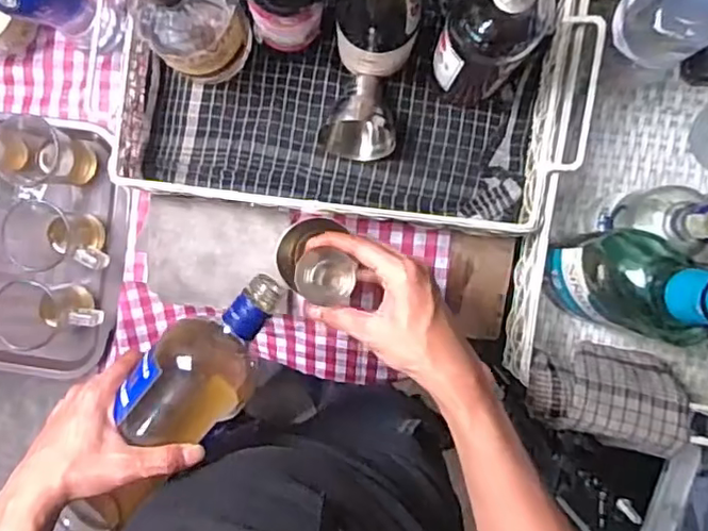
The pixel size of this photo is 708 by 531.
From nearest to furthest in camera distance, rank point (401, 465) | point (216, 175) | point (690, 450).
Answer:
1. point (401, 465)
2. point (216, 175)
3. point (690, 450)

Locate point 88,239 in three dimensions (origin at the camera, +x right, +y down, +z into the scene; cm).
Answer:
(-29.9, -2.9, 67.6)

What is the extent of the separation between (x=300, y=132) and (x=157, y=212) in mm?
177

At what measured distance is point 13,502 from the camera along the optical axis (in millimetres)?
434

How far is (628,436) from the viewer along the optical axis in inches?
23.42

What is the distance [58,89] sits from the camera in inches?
28.04

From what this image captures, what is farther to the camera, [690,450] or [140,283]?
[690,450]

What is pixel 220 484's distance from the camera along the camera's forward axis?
1.537 ft

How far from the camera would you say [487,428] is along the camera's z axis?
1.560 feet

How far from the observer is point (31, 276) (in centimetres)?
70.3

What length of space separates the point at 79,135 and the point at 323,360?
387 mm

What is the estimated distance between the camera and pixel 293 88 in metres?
0.67

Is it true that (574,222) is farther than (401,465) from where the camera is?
Yes

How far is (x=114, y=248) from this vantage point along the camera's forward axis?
27.80 inches

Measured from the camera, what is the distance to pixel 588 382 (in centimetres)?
60.9

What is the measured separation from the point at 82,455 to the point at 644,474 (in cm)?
69.9

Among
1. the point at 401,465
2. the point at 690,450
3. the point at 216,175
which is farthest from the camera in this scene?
the point at 690,450

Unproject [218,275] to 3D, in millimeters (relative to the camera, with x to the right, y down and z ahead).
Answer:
(-149, 10, 666)

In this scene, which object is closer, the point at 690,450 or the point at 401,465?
the point at 401,465

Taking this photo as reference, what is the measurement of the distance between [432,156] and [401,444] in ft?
0.95

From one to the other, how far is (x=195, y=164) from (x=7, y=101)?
0.26 metres

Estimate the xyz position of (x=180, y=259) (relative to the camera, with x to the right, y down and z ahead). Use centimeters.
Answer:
(-19.2, -0.7, 67.1)

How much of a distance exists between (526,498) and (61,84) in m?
0.65
